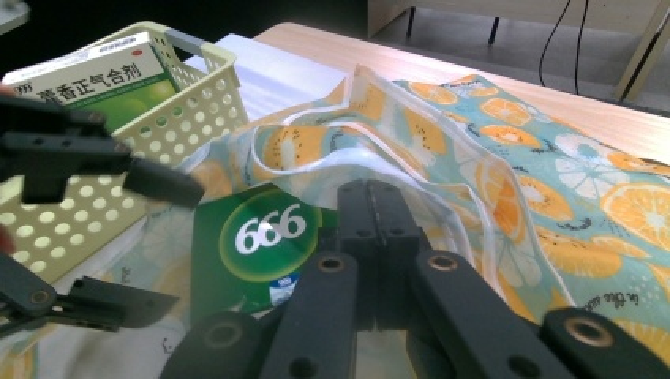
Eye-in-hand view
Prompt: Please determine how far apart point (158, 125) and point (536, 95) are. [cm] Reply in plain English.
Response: Around 36.0 centimeters.

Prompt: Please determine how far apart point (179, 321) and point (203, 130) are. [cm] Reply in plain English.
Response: Around 16.4 centimeters.

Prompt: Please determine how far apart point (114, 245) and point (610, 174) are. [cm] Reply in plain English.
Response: Around 38.8 centimeters.

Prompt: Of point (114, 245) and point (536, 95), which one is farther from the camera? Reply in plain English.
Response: Point (536, 95) is more distant.

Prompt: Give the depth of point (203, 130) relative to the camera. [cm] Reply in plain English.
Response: 30.6 centimeters or so.

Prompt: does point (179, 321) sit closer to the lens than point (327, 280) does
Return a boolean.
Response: false

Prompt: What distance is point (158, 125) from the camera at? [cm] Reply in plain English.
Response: The camera is 27.5 centimeters from point (158, 125).

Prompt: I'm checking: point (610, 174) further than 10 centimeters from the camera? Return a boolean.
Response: true

